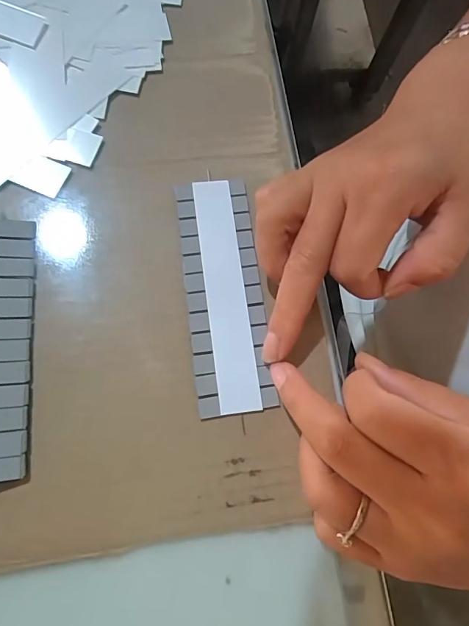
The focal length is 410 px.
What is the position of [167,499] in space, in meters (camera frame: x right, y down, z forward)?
(-0.031, 0.086, 0.192)

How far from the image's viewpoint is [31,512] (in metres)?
0.185

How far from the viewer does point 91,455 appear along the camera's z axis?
0.640ft

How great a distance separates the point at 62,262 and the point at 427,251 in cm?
17.9

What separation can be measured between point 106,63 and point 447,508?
28.4 cm

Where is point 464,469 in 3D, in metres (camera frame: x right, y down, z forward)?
(0.080, 0.054, 0.147)

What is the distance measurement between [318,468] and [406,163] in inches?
5.17

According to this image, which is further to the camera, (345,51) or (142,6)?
(345,51)

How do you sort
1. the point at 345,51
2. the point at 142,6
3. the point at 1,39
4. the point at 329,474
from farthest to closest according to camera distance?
the point at 345,51 → the point at 142,6 → the point at 1,39 → the point at 329,474

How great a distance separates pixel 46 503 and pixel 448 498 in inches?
6.50

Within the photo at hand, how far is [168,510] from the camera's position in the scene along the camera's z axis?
7.52 inches

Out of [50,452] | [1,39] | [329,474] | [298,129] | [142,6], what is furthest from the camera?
[298,129]

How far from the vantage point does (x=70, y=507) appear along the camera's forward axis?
7.35 inches

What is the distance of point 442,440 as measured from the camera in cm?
15.2

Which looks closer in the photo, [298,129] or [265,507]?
[265,507]

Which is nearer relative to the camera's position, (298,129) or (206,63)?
(206,63)

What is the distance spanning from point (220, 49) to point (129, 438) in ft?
0.783

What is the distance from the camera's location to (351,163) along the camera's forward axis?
7.12 inches

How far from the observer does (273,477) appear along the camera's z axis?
0.650 ft

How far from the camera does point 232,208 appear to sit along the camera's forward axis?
228 millimetres

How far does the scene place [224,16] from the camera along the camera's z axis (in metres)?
0.263

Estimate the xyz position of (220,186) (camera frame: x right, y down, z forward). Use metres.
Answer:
(-0.008, -0.072, 0.231)

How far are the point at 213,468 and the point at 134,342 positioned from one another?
0.237 feet
